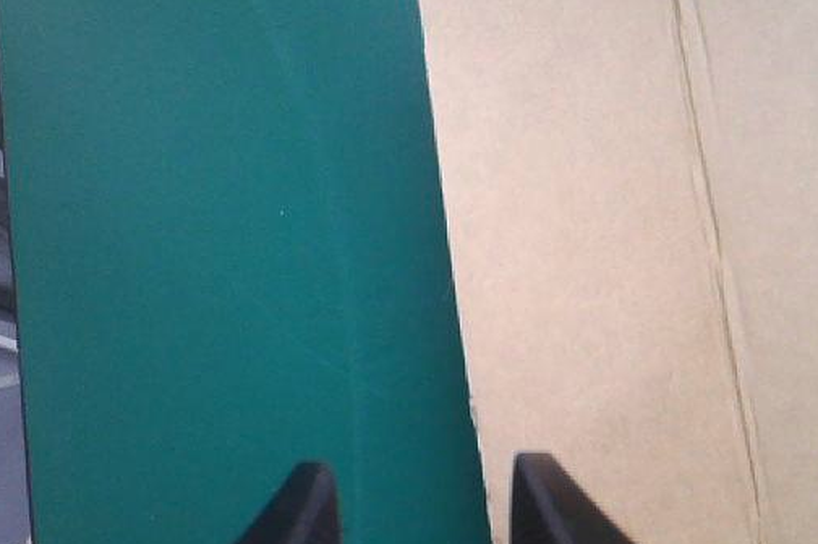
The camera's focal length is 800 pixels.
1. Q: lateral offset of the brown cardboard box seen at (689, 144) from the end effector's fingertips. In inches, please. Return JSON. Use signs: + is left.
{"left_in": -4.5}
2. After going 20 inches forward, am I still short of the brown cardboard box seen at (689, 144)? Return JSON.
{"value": false}
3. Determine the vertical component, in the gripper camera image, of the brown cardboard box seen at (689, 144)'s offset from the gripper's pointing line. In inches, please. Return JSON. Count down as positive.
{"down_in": -0.7}
